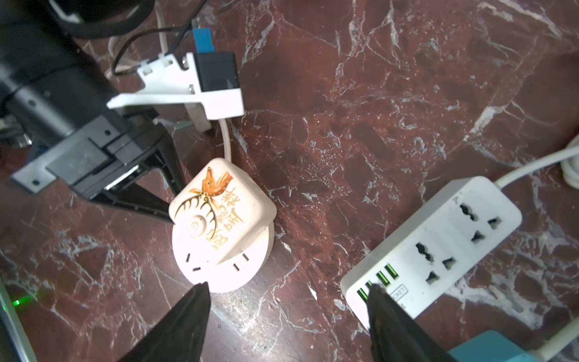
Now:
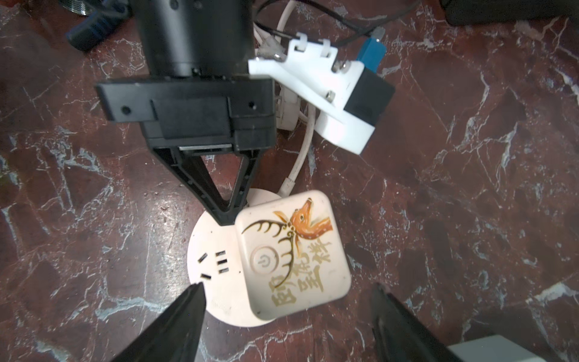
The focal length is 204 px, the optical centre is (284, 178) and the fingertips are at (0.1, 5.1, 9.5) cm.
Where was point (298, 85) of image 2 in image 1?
[154, 98]
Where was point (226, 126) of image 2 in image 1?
[105, 155]
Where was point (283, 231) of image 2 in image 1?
[201, 200]
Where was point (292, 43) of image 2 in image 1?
[139, 71]
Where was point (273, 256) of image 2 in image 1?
[199, 219]
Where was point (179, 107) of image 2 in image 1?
[65, 161]
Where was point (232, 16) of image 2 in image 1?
[81, 80]
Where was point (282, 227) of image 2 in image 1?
[198, 198]
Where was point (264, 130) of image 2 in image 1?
[132, 142]
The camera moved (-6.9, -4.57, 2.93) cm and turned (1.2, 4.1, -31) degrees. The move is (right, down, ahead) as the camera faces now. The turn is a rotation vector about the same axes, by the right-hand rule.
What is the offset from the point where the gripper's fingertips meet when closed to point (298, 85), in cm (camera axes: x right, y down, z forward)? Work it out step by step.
Same point in image 1: (154, 98)
Lens distortion: small
With the camera's turn undone = (154, 98) rotated by (-1.2, -4.1, 31) degrees = (197, 39)
Disparity in x = 197 − 298 = -101 px
Pixels from centre = 197 − 284 = -87 px
Depth = (focal length × move right − pixels from centre × move ahead) / disparity = (204 × (-6.9) − (-87) × 2.93) / (-101) = (-1407.6 − (-254.91)) / (-101) = -1152.69 / (-101) = 11.4 cm
Right of the camera ≈ 0.8 cm
Down from the camera ≈ -4.9 cm
Offset = (right, down, depth) − fingertips = (0.8, -4.9, 11.4) − (0.1, 5.1, 9.5) = (0.7, -10.0, 1.9) cm
Between the fingers? no
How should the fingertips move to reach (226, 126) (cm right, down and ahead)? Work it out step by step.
Same point in image 1: (105, 155)
Lens distortion: small
With the camera's turn undone = (105, 155) rotated by (-1.2, -4.1, 31) degrees = (119, 60)
Disparity in x = 119 − 226 = -107 px
Pixels from centre = 119 − 284 = -165 px
Depth = (focal length × move right − pixels from centre × move ahead) / disparity = (204 × (-6.9) − (-165) × 2.93) / (-107) = (-1407.6 − (-483.45)) / (-107) = -924.15 / (-107) = 8.6 cm
Right of the camera ≈ -2.4 cm
Down from the camera ≈ -2.0 cm
Offset = (right, down, depth) − fingertips = (-2.4, -2.0, 8.6) − (0.1, 5.1, 9.5) = (-2.5, -7.1, -0.9) cm
Between the fingers? no
